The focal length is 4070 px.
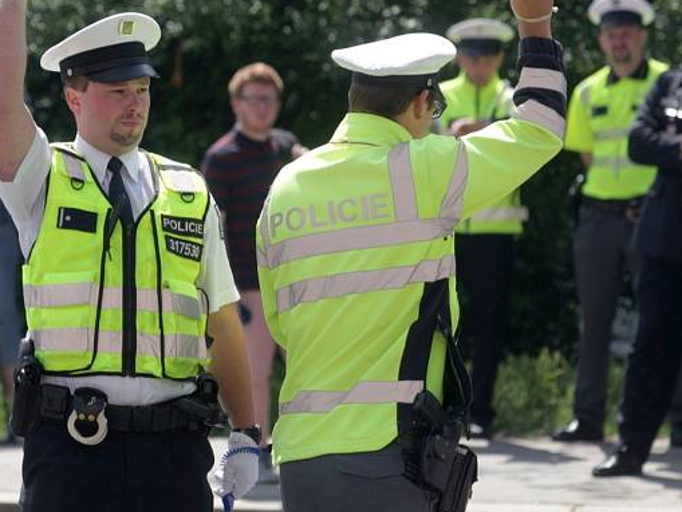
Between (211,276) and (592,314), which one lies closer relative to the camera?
(211,276)

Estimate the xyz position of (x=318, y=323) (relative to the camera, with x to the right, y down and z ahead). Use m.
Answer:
(-0.05, 0.15, 9.27)

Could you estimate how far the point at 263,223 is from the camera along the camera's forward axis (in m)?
9.67

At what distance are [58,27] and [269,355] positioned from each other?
5018 millimetres

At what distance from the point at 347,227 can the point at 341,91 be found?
15770 millimetres

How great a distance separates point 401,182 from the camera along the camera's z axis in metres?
9.20

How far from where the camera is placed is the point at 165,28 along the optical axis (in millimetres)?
24376

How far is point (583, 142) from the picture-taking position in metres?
20.9

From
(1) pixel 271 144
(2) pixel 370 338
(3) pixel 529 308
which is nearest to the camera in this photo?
(2) pixel 370 338

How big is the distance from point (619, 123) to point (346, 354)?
11.2 m

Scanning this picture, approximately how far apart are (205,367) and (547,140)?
3.65 ft

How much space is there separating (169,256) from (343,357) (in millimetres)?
658

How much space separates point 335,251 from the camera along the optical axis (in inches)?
365

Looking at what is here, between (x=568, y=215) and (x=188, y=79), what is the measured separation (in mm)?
2704

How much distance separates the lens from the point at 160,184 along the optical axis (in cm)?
987

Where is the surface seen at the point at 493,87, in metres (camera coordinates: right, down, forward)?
(0.80, -0.88, 21.17)

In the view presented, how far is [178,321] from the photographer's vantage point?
9.62 meters

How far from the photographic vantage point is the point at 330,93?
2520 centimetres

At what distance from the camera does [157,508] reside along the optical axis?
30.5ft

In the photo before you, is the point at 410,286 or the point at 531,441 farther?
the point at 531,441

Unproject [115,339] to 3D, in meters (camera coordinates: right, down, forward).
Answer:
(-0.52, 0.19, 9.44)

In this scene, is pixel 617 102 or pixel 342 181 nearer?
pixel 342 181

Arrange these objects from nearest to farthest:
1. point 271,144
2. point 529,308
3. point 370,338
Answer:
point 370,338 < point 271,144 < point 529,308
